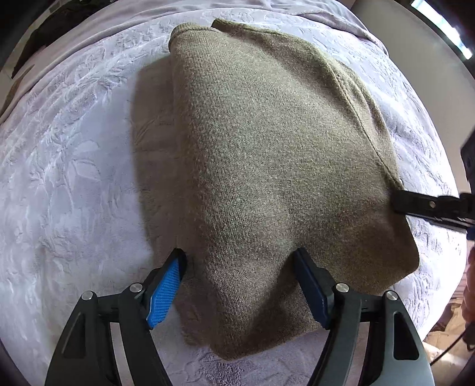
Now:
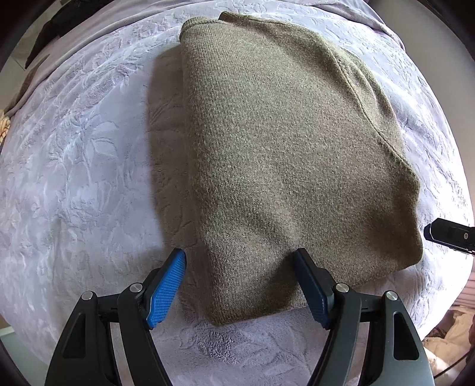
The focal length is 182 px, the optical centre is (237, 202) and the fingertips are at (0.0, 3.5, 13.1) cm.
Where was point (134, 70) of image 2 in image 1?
[117, 83]
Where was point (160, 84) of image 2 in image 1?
[145, 99]
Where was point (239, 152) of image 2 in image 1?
[247, 183]
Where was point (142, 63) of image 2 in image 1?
[126, 76]
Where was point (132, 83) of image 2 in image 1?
[115, 98]
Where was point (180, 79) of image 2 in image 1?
[168, 93]
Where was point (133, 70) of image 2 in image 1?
[116, 83]
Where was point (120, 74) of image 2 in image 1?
[102, 88]
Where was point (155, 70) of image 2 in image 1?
[139, 83]
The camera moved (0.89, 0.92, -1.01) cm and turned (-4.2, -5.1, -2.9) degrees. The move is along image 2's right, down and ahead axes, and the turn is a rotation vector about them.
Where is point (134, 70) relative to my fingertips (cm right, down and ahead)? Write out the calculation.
Same point in image 1: (117, 83)
Lens distortion: too large to triangulate
Estimated depth ≈ 13.9 cm
Right of the camera ≈ -11.6 cm
Down from the camera ≈ -14.8 cm
From the fingertips = (right, down, depth) − fingertips = (-11.6, -14.8, 13.9) − (0.0, 3.5, 13.1) = (-11.6, -18.3, 0.8) cm
Between the fingers? no
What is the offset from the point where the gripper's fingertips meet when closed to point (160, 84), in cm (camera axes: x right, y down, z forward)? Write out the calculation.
Same point in image 1: (145, 99)
Lens distortion: too large to triangulate
Estimated depth ≈ 13.7 cm
Right of the camera ≈ -7.4 cm
Down from the camera ≈ -11.3 cm
From the fingertips = (right, down, depth) − fingertips = (-7.4, -11.3, 13.7) − (0.0, 3.5, 13.1) = (-7.4, -14.8, 0.6) cm
Between the fingers? no
